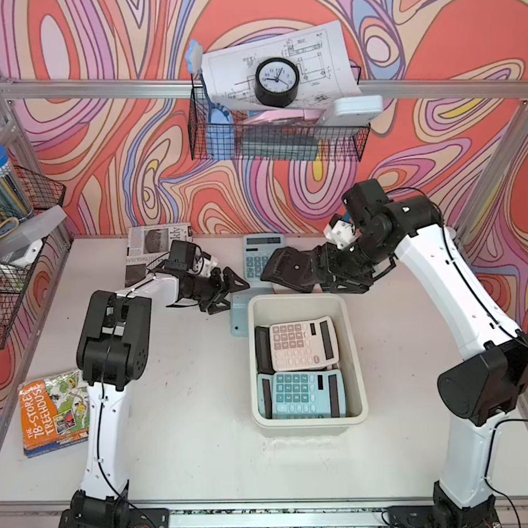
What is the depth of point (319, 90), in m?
0.837
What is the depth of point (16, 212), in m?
0.780
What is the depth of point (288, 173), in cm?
111.1
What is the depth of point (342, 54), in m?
0.838
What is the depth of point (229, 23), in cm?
84.0
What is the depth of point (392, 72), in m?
0.912
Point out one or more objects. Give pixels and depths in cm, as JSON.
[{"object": "black round clock", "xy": [277, 79], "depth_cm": 79.9}, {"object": "black wire back basket", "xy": [215, 135], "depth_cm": 80.9}, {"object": "white box in side basket", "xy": [21, 246], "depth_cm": 73.8}, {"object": "white paper drawing sheet", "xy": [309, 67], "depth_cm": 84.6}, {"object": "white device in basket", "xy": [351, 109], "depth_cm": 71.1}]
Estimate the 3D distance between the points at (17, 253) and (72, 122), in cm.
40.6
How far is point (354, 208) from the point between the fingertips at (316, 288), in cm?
19.5
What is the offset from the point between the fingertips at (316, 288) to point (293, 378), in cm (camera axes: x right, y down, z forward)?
-3.8, 19.4, 5.9
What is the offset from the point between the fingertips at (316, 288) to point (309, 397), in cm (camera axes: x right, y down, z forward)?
-0.9, 22.4, 2.9
